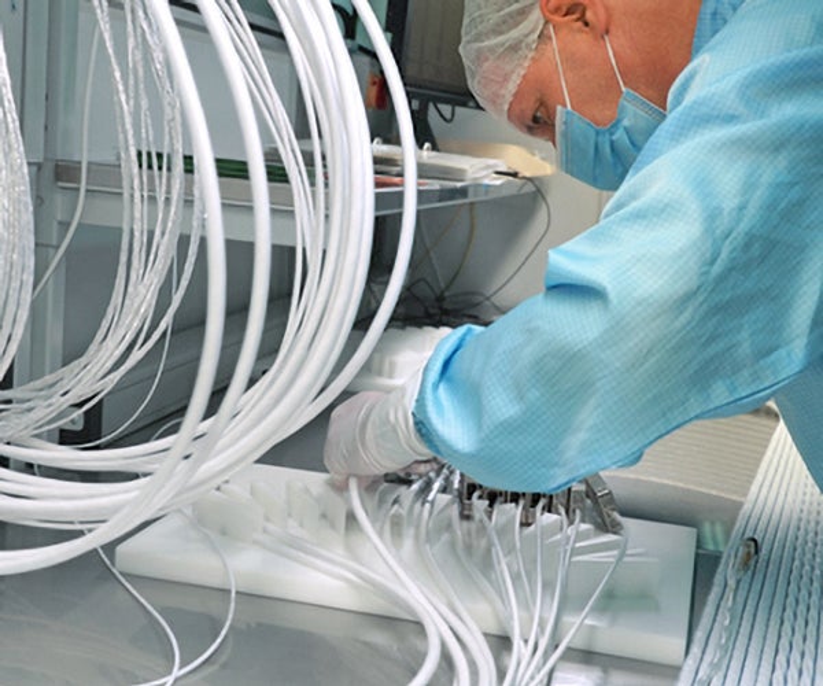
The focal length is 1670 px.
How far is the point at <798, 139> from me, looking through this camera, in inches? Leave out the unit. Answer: 57.7
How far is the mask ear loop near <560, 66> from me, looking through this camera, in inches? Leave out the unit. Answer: 70.7
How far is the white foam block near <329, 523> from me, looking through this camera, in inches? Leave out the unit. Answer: 70.1
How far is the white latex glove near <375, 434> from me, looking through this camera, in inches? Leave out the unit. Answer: 68.1
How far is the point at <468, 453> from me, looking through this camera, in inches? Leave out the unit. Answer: 61.3
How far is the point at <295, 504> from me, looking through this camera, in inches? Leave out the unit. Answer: 70.0
